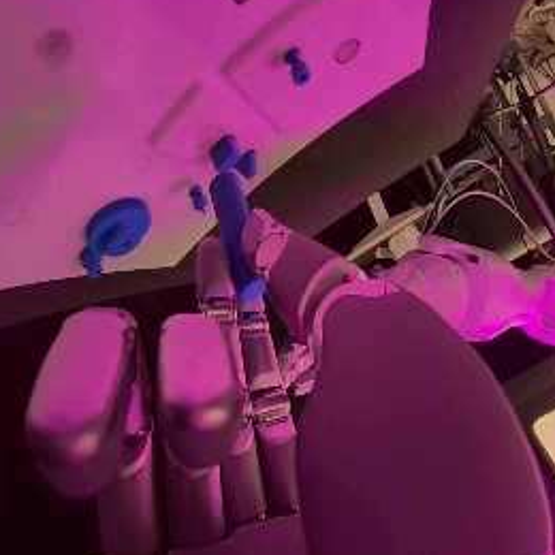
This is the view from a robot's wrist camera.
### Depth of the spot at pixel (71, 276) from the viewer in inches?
10.5

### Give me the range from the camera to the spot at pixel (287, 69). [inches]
7.9

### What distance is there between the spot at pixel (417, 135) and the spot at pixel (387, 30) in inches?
12.1

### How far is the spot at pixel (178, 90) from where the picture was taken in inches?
6.9

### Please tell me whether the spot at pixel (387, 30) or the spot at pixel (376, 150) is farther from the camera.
spot at pixel (376, 150)

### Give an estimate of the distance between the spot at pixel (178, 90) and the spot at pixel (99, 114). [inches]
2.0

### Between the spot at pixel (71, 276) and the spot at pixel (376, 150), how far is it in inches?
17.6

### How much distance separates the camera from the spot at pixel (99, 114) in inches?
6.0

